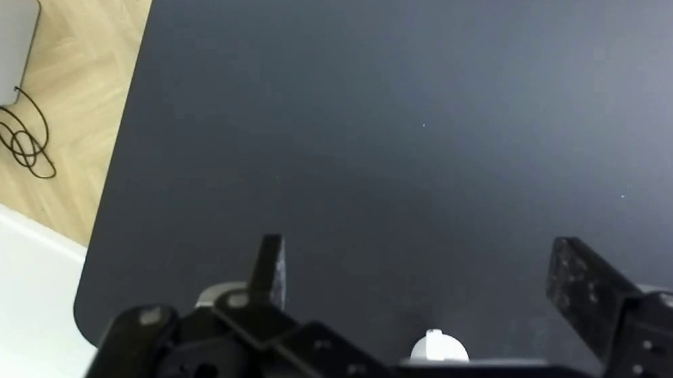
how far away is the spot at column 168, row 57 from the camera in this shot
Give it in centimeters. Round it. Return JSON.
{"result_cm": 61}
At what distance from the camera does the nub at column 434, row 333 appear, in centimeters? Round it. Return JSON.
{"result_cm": 52}
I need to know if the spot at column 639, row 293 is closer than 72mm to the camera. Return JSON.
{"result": false}
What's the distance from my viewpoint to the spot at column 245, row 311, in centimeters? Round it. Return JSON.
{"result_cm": 11}
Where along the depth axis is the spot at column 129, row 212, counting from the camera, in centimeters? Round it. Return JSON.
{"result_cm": 65}
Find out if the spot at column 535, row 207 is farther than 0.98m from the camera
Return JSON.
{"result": false}
